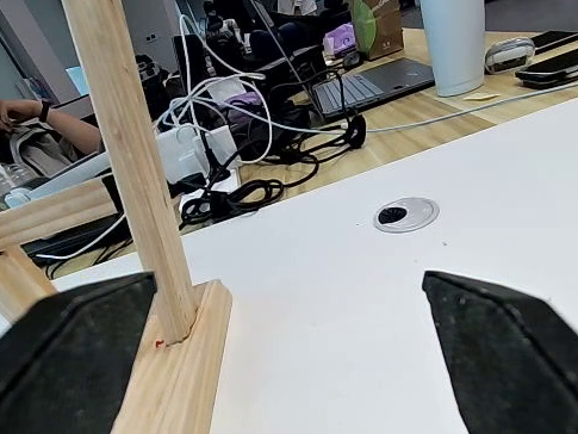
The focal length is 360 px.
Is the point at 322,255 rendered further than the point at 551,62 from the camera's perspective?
No

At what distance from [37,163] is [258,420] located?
119.0cm

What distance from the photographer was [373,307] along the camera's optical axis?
245 mm

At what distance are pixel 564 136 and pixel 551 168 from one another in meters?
0.067

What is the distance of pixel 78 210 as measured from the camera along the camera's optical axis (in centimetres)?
20.5

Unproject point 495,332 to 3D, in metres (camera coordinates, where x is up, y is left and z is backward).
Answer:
(-0.022, -0.039, -0.067)

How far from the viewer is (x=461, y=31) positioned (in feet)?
1.839

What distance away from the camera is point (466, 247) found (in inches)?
10.55

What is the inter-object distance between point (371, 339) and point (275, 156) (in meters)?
0.456

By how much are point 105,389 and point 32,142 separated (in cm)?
130.0

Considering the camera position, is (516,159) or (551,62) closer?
(516,159)

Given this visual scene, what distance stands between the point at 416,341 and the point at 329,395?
0.199ft

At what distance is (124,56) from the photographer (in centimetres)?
19.9

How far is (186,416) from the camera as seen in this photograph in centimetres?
18.7

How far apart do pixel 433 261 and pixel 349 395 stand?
4.91 inches

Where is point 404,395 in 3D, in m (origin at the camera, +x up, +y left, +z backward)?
(-0.093, -0.061, -0.180)

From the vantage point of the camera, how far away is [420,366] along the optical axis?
191 mm

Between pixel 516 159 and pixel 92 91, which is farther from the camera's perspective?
pixel 516 159

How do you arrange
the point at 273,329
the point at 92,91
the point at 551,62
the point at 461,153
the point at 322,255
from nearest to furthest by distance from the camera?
the point at 92,91 < the point at 273,329 < the point at 322,255 < the point at 461,153 < the point at 551,62

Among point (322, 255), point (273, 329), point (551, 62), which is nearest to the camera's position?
point (273, 329)

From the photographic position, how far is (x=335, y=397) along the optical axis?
0.191 metres

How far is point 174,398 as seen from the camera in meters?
0.199

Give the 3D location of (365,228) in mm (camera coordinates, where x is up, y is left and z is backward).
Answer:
(-11, -71, -338)
